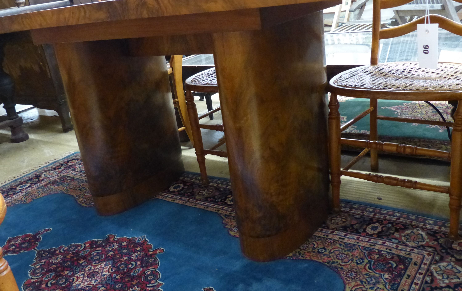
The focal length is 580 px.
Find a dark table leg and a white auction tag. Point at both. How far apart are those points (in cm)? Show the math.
Dark table leg: at (276, 133), depth: about 171.5 cm
White auction tag: at (428, 45), depth: about 175.0 cm
Offset across the image: about 52.8 cm
Depth offset = 175.0 - 171.5 = 3.5 cm
Total distance = sqrt(offset across the image^2 + depth offset^2) = sqrt(52.8^2 + 3.5^2) = 52.9 cm
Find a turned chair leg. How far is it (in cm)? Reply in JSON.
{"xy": [334, 150], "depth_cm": 193.1}
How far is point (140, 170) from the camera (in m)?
2.240
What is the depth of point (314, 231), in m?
1.927
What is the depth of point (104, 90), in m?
2.070
